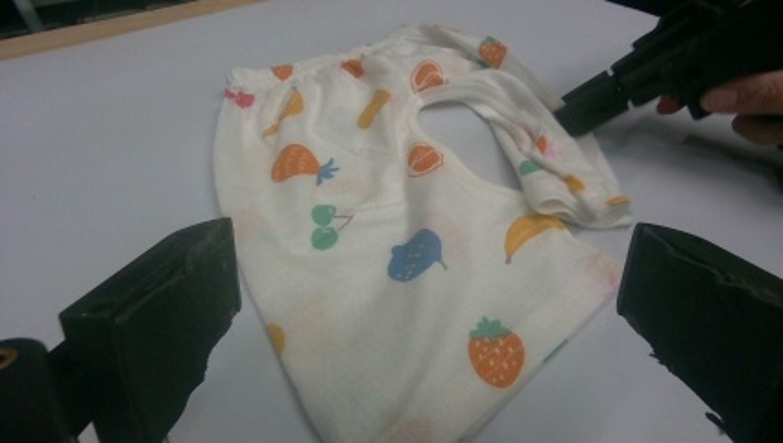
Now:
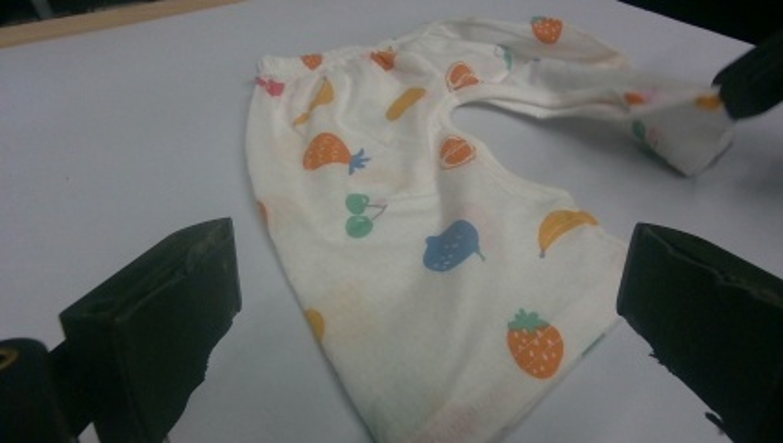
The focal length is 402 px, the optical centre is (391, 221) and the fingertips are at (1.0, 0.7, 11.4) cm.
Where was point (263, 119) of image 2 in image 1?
[232, 131]
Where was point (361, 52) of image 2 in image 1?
[331, 61]
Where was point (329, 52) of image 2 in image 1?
[300, 63]
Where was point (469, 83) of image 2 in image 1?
[434, 84]
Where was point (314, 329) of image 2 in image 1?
[275, 344]
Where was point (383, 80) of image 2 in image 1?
[353, 87]
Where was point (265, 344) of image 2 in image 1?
[225, 361]
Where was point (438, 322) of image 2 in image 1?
[398, 333]
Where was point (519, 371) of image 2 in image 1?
[478, 381]
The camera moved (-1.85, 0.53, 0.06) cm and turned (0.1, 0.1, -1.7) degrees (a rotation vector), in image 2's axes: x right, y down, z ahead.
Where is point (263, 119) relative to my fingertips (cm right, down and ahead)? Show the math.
Same point in image 1: (232, 131)
Lens distortion: small
Corrected for the turn = (232, 131) rotated by (-0.1, -0.1, 1.7) degrees = (234, 127)
Disparity in x = 234 - 263 = -29 px
Pixels from centre = 234 - 391 = -157 px
Depth = (focal length · move right - pixels from centre · move ahead) / disparity = (402 · (-1.85) - (-157) · 0.06) / (-29) = (-743.7 - (-9.42)) / (-29) = -734.28 / (-29) = 25.3 cm
Right of the camera = (x - centre x) · depth / focal length = (263 - 391) · 25.3 / 402 = -8.1 cm
Down from the camera = (y - centre y) · depth / focal length = (119 - 221) · 25.3 / 402 = -6.4 cm
From the fingertips = (right, down, depth) - fingertips = (-8.1, -6.4, 25.3) - (1.0, 0.7, 11.4) = (-9.1, -7.1, 13.9) cm
Between the fingers? no
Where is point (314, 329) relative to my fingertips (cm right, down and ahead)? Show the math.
Same point in image 1: (275, 344)
Lens distortion: small
Corrected for the turn = (275, 344) rotated by (-0.1, -0.1, 1.7) degrees = (271, 341)
Disparity in x = 271 - 314 = -43 px
Pixels from centre = 271 - 391 = -120 px
Depth = (focal length · move right - pixels from centre · move ahead) / disparity = (402 · (-1.85) - (-120) · 0.06) / (-43) = (-743.7 - (-7.2)) / (-43) = -736.5 / (-43) = 17.1 cm
Right of the camera = (x - centre x) · depth / focal length = (314 - 391) · 17.1 / 402 = -3.3 cm
Down from the camera = (y - centre y) · depth / focal length = (329 - 221) · 17.1 / 402 = 4.6 cm
From the fingertips = (right, down, depth) - fingertips = (-3.3, 4.6, 17.1) - (1.0, 0.7, 11.4) = (-4.3, 3.9, 5.7) cm
Between the fingers? no
